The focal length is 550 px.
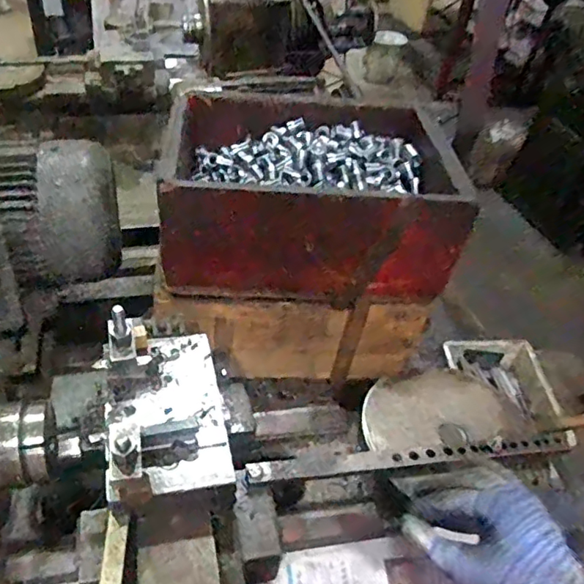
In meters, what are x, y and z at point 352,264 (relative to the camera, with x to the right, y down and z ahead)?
(0.069, -0.033, 0.671)

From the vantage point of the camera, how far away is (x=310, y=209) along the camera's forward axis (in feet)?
2.00

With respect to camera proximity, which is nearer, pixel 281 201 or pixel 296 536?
pixel 296 536

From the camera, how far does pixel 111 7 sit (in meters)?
2.54

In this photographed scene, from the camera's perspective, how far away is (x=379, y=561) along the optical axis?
2.004ft

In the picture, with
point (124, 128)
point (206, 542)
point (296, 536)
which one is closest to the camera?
point (206, 542)

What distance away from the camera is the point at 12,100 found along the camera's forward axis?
120.0 cm

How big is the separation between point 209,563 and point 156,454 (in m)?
0.10

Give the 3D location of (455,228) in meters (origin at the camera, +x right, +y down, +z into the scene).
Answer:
(0.175, -0.069, 0.636)

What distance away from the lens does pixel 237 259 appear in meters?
0.65

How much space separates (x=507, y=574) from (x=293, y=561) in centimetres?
26.4

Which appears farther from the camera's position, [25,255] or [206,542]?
[25,255]

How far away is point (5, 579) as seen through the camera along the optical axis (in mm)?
455

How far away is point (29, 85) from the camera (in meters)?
1.20

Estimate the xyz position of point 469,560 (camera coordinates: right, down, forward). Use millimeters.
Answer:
(122, 189, 402)

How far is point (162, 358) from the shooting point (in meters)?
0.56

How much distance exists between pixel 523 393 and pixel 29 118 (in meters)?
1.16

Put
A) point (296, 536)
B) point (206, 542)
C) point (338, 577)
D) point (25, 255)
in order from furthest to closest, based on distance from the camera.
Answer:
point (25, 255)
point (338, 577)
point (296, 536)
point (206, 542)

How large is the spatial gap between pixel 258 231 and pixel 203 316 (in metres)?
0.15

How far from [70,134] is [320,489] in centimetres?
106.4

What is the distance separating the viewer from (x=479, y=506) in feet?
1.37

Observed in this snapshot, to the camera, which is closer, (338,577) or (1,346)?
(338,577)

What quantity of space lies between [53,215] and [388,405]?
455 mm
